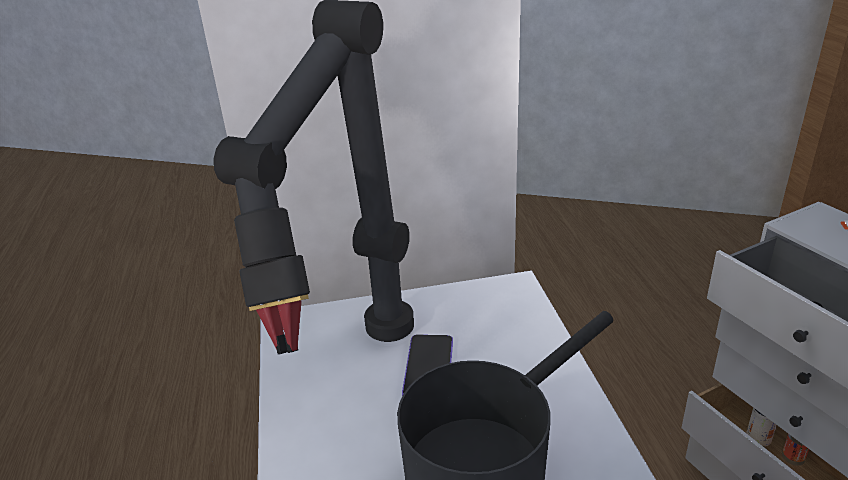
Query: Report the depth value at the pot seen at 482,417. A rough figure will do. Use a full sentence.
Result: The pot seen at 482,417 lies at roughly 103 centimeters from the camera.
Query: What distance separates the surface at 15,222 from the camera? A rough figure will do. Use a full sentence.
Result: The surface at 15,222 appears at a camera distance of 362 centimeters.
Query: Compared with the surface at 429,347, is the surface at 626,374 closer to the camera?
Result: No
